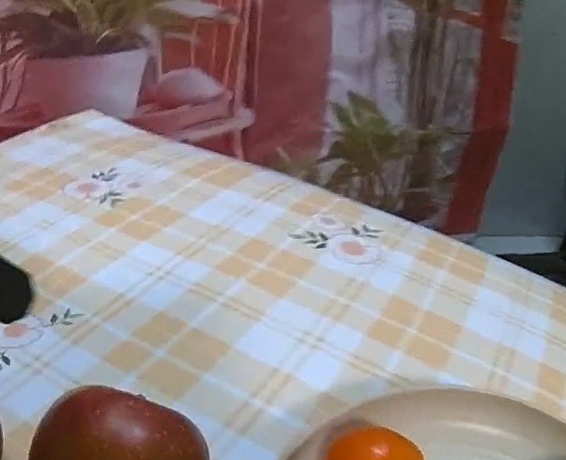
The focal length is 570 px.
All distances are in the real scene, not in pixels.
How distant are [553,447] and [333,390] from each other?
4.55 inches

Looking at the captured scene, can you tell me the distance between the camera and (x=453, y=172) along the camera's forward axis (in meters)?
0.96

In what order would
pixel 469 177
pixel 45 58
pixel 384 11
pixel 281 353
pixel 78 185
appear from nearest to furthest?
pixel 281 353
pixel 78 185
pixel 45 58
pixel 384 11
pixel 469 177

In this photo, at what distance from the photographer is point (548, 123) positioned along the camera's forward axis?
1383 mm

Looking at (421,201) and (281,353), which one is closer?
(281,353)

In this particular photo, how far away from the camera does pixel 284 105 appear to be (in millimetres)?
778

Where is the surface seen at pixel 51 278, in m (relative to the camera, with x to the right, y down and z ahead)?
(-0.141, 0.028, 0.332)

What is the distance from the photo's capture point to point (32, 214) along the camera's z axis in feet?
1.30

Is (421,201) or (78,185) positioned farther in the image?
(421,201)

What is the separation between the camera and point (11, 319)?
16.3 cm

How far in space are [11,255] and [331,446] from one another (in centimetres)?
24.9

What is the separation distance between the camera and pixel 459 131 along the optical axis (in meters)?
0.93

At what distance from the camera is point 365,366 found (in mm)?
300

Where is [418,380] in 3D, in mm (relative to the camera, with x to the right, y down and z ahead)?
(74, 76, 295)

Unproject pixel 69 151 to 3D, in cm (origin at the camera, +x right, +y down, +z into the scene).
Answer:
(-19.3, -7.7, 50.5)

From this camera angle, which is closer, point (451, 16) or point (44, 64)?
point (44, 64)

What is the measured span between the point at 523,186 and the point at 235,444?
1.41 m

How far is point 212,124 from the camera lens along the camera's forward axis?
2.418ft

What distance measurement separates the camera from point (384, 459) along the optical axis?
20.5cm

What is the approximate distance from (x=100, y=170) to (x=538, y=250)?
4.355 ft

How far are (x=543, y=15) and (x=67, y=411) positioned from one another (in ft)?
4.76

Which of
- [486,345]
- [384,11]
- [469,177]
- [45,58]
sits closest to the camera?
[486,345]

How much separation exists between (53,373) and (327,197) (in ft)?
0.90
